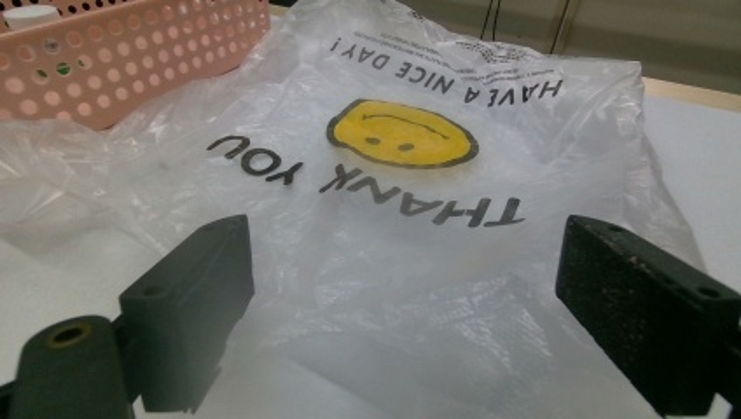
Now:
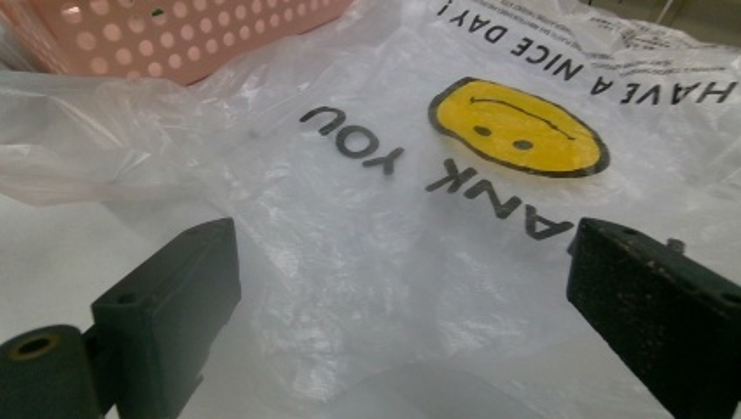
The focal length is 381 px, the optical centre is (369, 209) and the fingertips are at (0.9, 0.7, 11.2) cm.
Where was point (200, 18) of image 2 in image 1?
[106, 69]
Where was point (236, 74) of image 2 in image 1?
[146, 115]
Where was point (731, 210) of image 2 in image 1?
[569, 176]
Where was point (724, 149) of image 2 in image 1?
[560, 130]
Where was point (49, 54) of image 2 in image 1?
out of view
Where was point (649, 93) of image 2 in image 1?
[506, 96]
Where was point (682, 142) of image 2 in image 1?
[533, 130]
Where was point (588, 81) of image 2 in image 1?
[460, 92]
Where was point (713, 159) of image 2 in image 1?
[554, 139]
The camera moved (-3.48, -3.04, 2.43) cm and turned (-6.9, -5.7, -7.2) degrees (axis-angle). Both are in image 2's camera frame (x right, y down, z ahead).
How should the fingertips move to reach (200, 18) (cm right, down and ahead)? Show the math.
Same point in image 1: (106, 69)
Lens distortion: small
Without the rotation = (106, 69) rotated by (6.9, 5.7, 7.2) degrees = (167, -6)
Parallax in x = 167 - 200 = -33 px
Pixels from centre = 167 - 369 = -202 px
Depth = (focal length * move right - pixels from centre * move ahead) / parallax = (381 * (-3.48) - (-202) * 2.43) / (-33) = (-1325.88 - (-490.86)) / (-33) = -835.02 / (-33) = 25.3 cm
Right of the camera ~ -11.4 cm
Down from the camera ~ -12.8 cm
From the fingertips = (right, down, depth) - fingertips = (-11.4, -12.8, 25.3) - (0.9, 0.7, 11.2) = (-12.3, -13.5, 14.1) cm
Would the fingertips close on that exact spot? no
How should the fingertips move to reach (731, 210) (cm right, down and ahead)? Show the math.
Same point in image 1: (569, 176)
Lens distortion: small
Without the rotation = (569, 176) rotated by (6.9, 5.7, 7.2) degrees = (629, 156)
Parallax in x = 629 - 731 = -102 px
Pixels from centre = 629 - 369 = 260 px
Depth = (focal length * move right - pixels from centre * move ahead) / parallax = (381 * (-3.48) - 260 * 2.43) / (-102) = (-1325.88 - 631.8) / (-102) = -1957.68 / (-102) = 19.2 cm
Right of the camera ~ 18.4 cm
Down from the camera ~ 0.1 cm
From the fingertips = (right, down, depth) - fingertips = (18.4, 0.1, 19.2) - (0.9, 0.7, 11.2) = (17.5, -0.6, 8.0) cm
Would the fingertips close on that exact spot? no
